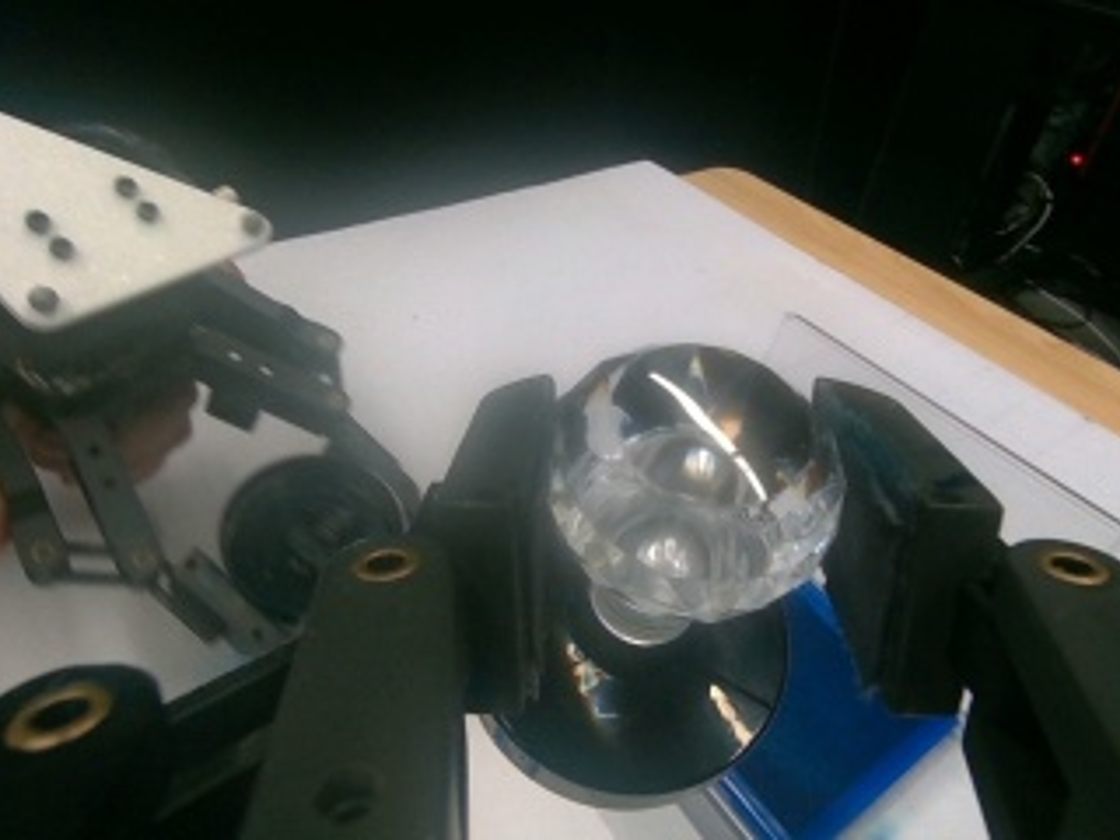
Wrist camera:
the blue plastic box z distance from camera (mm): 242
